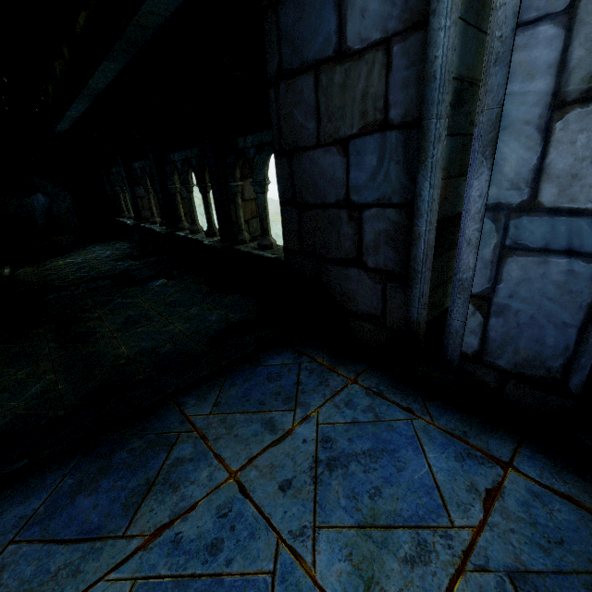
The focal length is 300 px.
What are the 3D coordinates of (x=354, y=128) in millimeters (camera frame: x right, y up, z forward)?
(388, 1110, 1957)

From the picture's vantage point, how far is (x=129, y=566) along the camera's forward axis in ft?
4.17

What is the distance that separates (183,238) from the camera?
27.2ft

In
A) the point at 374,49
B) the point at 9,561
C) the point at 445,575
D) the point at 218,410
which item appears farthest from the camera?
the point at 218,410

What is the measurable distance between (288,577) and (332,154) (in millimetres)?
2390

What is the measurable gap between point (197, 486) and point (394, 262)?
71.2 inches

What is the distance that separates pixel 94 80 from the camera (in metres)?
6.23

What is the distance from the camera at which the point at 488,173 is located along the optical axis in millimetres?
1486

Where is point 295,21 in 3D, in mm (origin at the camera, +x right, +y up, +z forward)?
(-3, 1888, 2037)

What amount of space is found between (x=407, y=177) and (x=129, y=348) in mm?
4670

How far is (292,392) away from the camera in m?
2.19

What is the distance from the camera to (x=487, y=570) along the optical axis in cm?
117

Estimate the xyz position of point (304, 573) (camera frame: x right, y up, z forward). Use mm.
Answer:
(36, -1131, 1204)

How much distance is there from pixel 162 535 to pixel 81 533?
40 centimetres

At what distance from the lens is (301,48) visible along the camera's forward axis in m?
2.07

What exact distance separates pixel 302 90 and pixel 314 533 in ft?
8.91

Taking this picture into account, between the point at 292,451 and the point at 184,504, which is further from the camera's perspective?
the point at 292,451

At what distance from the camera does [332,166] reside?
7.18ft

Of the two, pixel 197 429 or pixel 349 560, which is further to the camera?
pixel 197 429

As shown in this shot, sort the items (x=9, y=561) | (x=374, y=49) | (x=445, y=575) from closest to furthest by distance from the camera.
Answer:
(x=445, y=575)
(x=9, y=561)
(x=374, y=49)

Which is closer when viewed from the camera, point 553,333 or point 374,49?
point 553,333

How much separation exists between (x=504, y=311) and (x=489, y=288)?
0.15 m

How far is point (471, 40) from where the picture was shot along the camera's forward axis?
5.08 ft
